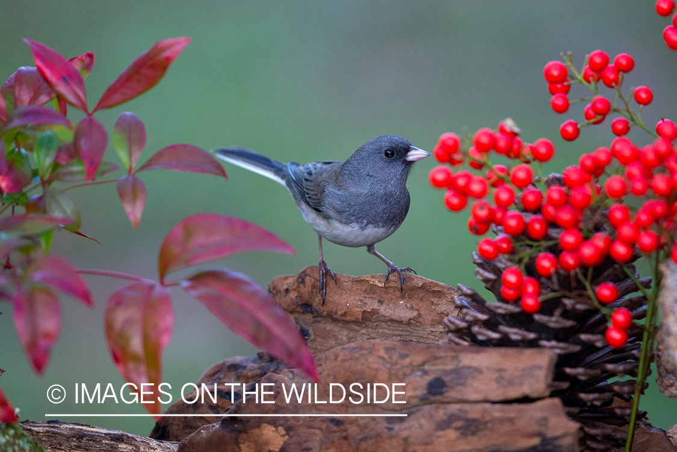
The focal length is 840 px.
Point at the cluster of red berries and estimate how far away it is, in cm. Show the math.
Position in the image: (597, 102)
Opposite edges: (552, 94), (647, 87)
Span in the image = √((647 - 552)² + (94 - 87)²) = 95 px
True span ≈ 6.6 cm
Depth = focal length · true span / span in the image = 840 · 6.6 / 95 = 58.4 cm
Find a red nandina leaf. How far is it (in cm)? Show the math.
Position in the image: (213, 240)
Opposite edges: (160, 247), (283, 240)
Span in the image = √((283 - 160)² + (247 - 240)²) = 123 px
True span ≈ 7.6 cm
Depth = focal length · true span / span in the image = 840 · 7.6 / 123 = 51.9 cm
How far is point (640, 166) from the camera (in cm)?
52.4
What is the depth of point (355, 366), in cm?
57.9
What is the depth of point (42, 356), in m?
0.461
